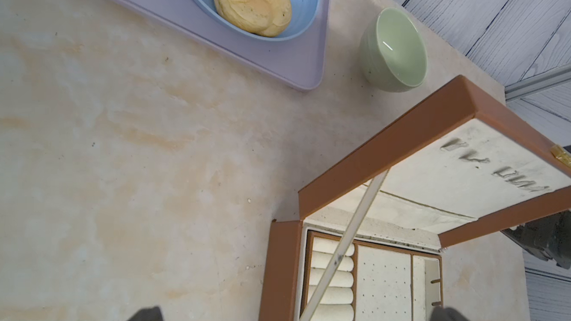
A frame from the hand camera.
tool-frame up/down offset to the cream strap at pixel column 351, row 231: 57 mm down
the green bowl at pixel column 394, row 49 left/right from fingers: 170 mm right
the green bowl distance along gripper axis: 406 mm
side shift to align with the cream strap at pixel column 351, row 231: 48 mm right
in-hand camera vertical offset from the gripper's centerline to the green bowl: 16 mm up
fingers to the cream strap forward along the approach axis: 100 mm
